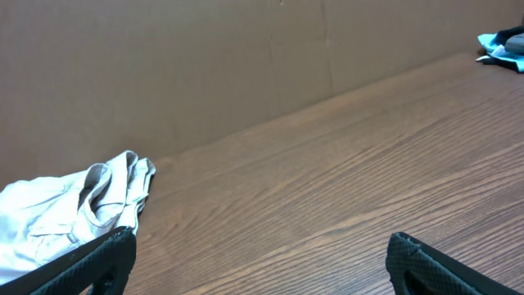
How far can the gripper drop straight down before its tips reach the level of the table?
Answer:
Approximately 17.6cm
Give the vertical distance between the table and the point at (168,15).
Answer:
Approximately 27.1cm
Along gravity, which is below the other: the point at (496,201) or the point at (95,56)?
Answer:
The point at (496,201)
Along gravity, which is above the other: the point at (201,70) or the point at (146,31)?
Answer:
The point at (146,31)
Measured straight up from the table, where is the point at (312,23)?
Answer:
Approximately 18.3cm
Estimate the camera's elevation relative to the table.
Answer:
Approximately 24.9cm
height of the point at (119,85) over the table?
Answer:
Approximately 17.9cm
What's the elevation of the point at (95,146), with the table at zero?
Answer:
Approximately 7.7cm
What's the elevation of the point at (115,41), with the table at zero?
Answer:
Approximately 25.2cm
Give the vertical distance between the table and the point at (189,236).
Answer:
Approximately 0.0cm
